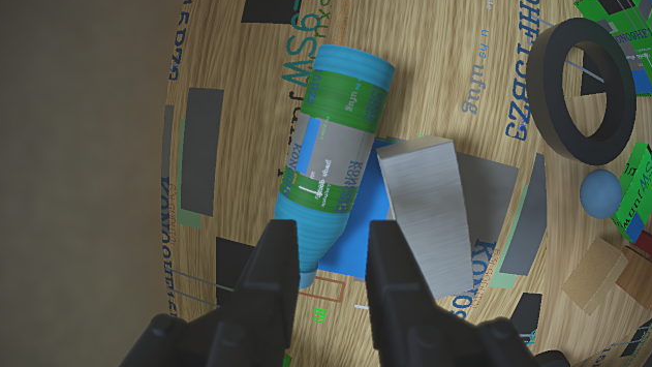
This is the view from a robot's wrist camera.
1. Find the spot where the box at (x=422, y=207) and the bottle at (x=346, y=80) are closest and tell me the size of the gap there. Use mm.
4
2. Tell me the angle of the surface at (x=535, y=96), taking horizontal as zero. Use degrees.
90
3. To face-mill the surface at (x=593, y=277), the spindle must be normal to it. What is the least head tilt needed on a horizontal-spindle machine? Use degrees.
0
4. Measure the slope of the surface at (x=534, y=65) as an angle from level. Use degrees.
90
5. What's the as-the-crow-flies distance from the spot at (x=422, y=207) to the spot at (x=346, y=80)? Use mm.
76
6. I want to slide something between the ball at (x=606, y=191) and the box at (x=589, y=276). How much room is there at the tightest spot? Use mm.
33
